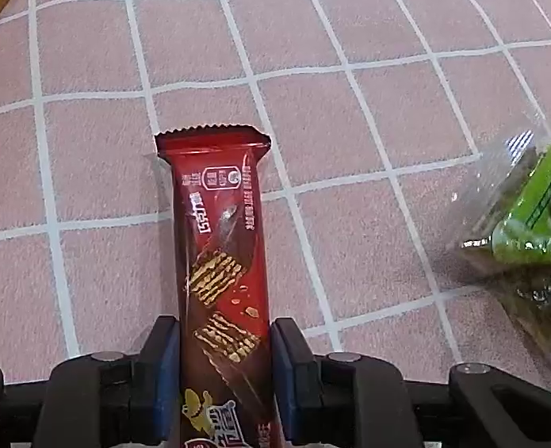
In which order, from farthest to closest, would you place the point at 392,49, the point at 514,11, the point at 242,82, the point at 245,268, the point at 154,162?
the point at 514,11 → the point at 392,49 → the point at 242,82 → the point at 154,162 → the point at 245,268

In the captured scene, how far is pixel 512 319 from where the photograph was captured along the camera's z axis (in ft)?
0.617

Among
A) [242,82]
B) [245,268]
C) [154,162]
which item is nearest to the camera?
[245,268]

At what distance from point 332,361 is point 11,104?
140mm

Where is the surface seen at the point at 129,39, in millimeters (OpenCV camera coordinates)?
(-53, -67, 204)

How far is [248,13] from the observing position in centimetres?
22.1

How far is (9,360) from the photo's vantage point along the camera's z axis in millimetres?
152

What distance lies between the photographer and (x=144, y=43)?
204 millimetres

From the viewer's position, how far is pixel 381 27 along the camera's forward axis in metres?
0.230

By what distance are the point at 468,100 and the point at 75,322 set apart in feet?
0.542

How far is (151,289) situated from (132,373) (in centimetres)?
6.2

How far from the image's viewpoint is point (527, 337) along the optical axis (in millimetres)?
186

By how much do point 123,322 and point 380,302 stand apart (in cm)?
7.8

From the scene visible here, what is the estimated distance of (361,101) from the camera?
8.38 inches

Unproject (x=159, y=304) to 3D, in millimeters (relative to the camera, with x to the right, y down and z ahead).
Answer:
(-33, 23, 168)

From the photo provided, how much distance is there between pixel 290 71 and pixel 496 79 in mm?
89

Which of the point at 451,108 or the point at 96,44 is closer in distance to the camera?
the point at 96,44

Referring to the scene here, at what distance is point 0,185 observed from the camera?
171mm

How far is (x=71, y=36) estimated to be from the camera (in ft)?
0.653

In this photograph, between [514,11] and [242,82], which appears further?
[514,11]

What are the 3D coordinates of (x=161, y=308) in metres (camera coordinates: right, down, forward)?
(-0.033, 0.024, 0.168)

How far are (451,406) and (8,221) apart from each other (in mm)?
136

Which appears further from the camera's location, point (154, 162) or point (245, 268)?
point (154, 162)
